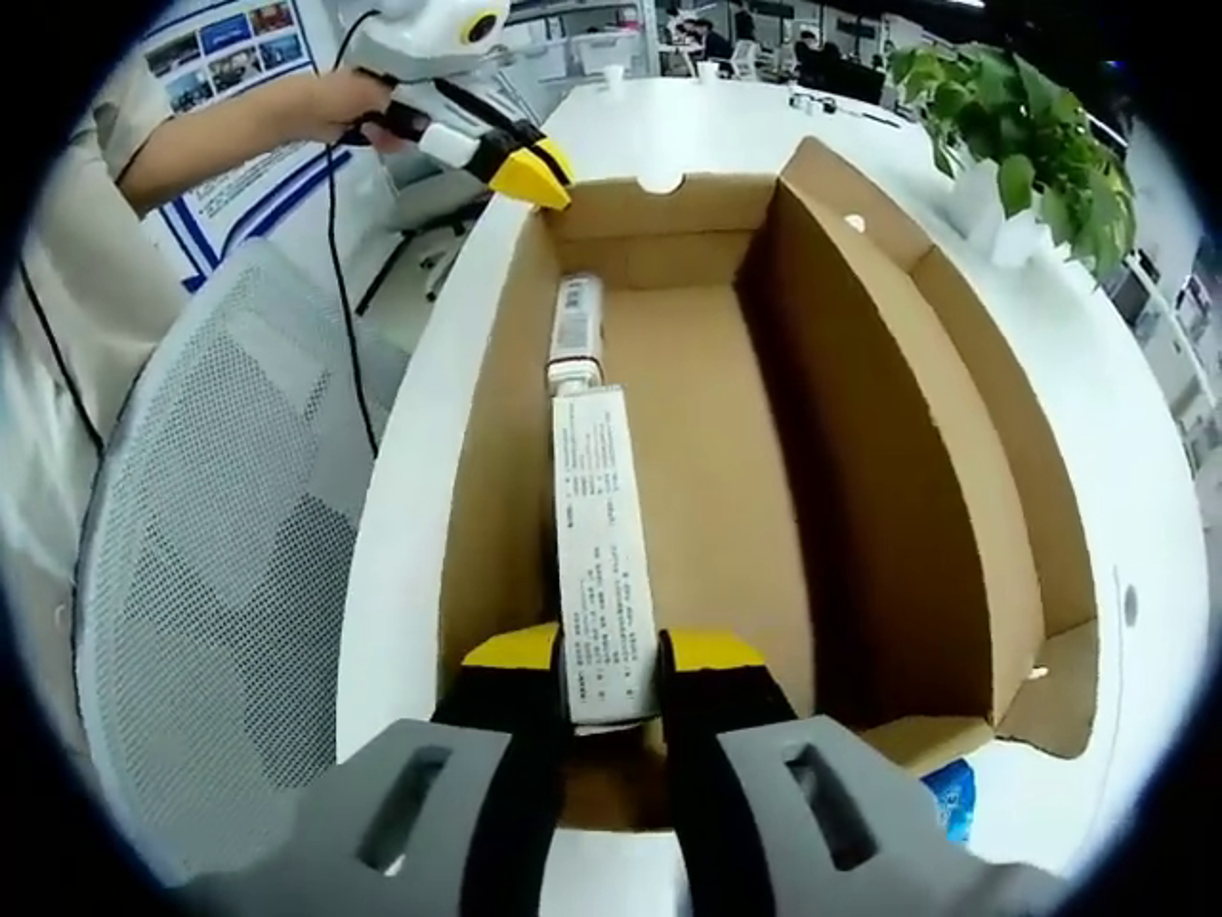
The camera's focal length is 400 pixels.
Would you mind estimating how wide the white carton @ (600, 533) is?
Approx. 0.026 m
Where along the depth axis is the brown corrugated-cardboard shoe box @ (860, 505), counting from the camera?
Approx. 0.149 m
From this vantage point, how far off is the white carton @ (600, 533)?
Approx. 0.122 m
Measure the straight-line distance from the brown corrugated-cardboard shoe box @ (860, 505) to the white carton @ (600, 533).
Approx. 0.113 m
